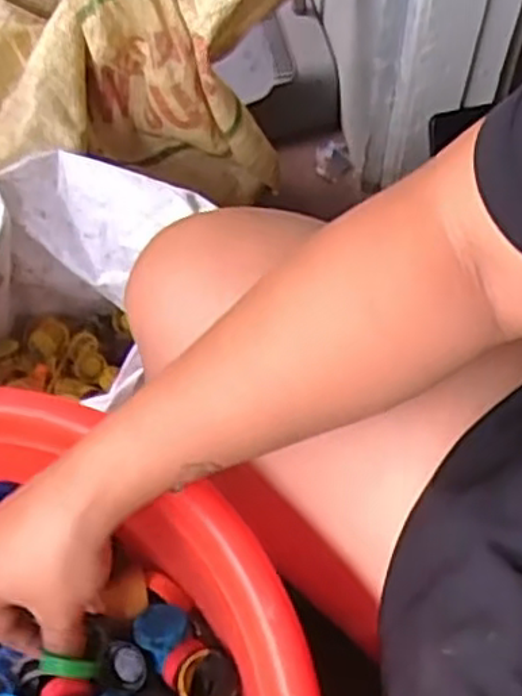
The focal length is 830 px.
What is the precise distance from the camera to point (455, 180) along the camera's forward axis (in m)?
0.321

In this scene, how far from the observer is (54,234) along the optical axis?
28.30 inches

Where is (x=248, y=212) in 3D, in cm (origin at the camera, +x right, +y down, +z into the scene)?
(-0.8, -8.1, 50.5)

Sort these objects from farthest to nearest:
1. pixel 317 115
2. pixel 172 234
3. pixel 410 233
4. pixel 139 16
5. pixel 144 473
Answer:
1. pixel 317 115
2. pixel 139 16
3. pixel 172 234
4. pixel 144 473
5. pixel 410 233

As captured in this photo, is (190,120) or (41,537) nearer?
(41,537)

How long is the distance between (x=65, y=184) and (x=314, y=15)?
48.6 cm

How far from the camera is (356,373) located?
351mm

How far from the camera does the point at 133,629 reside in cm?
48.0

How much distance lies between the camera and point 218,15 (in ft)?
2.225

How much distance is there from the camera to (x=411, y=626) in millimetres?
360

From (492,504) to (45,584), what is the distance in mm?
205

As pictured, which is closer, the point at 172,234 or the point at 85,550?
the point at 85,550

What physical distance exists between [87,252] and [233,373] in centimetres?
41.2

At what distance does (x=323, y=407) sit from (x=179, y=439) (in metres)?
0.065

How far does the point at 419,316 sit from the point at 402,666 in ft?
0.518

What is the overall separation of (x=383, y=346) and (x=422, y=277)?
0.110 feet

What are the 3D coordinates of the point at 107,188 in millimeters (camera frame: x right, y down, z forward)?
(-131, -134, 706)

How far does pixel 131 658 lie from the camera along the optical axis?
1.621 feet

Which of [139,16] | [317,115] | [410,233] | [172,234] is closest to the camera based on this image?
[410,233]

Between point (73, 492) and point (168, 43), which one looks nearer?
point (73, 492)

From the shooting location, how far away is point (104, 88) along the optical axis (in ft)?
2.585

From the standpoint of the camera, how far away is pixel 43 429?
1.479 ft

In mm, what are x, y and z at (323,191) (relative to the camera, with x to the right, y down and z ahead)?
(78, -195, 1045)
